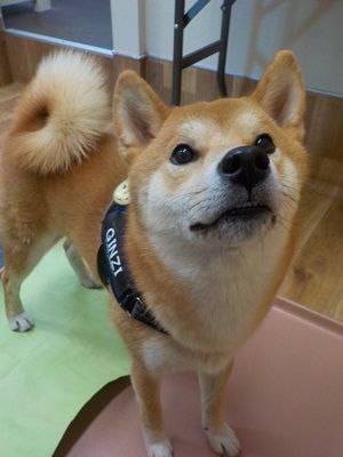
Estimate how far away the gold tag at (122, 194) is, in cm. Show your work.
Edge pixels: (124, 180), (126, 205)
Actual size ≈ 2.9 cm
Size in the image = √((126 − 124)² + (205 − 180)²) = 25 px
Focal length ≈ 400 px
Distance = focal length × actual size ÷ size in the image = 400 × 2.9 ÷ 25 = 46.4 cm
